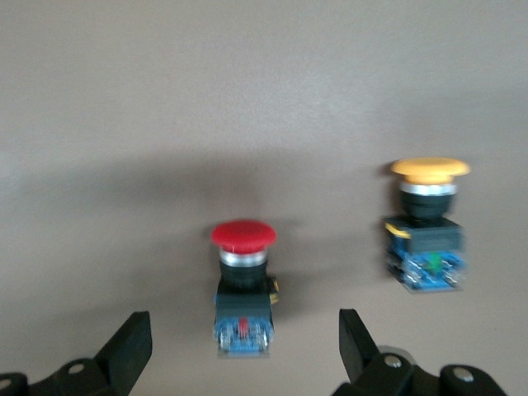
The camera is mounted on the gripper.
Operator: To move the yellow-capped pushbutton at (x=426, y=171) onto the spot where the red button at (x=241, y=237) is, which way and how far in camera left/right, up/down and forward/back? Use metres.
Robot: 0.103 m left, 0.037 m down, 0.005 m forward
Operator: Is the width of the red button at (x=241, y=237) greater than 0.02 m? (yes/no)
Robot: yes
